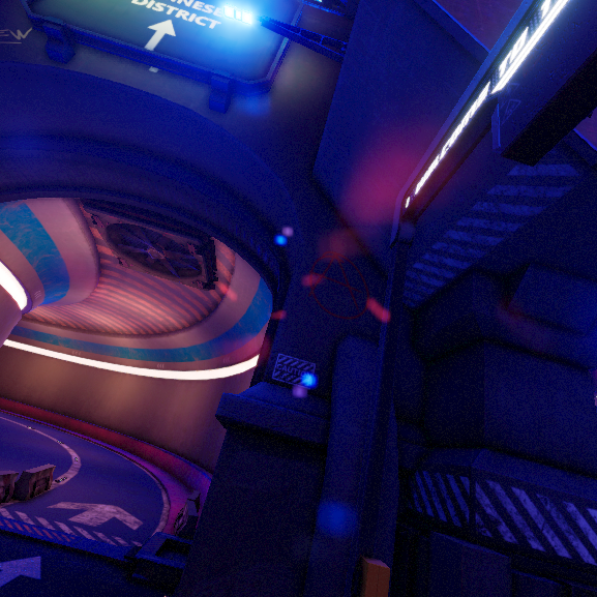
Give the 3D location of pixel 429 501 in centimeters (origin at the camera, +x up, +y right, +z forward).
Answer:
(-348, 225, 571)

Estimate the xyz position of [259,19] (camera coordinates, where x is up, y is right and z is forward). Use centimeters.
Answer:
(711, -101, 844)

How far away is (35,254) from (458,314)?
20759mm

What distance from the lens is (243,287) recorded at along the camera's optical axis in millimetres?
17547

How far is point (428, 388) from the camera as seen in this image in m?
7.63

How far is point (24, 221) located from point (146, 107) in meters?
9.62

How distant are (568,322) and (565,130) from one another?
17.3 feet

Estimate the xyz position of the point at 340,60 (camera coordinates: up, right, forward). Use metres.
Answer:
(5.97, 1.06, 8.34)

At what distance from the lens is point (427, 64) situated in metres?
5.45

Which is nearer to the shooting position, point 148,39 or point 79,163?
point 148,39

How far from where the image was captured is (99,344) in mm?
41901

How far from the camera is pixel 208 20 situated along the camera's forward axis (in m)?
11.1

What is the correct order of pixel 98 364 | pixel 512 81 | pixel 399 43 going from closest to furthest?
pixel 512 81 < pixel 399 43 < pixel 98 364

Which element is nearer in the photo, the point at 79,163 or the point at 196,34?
the point at 196,34

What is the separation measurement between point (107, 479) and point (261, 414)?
16622mm

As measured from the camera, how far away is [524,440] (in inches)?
219

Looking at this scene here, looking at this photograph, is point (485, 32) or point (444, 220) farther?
point (444, 220)

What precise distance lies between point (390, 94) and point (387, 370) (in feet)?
17.4

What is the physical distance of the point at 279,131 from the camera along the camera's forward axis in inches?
410

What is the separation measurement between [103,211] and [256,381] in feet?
35.8

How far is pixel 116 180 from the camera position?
1338 cm

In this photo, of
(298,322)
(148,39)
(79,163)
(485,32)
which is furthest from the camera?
(79,163)

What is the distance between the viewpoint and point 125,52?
9910 mm
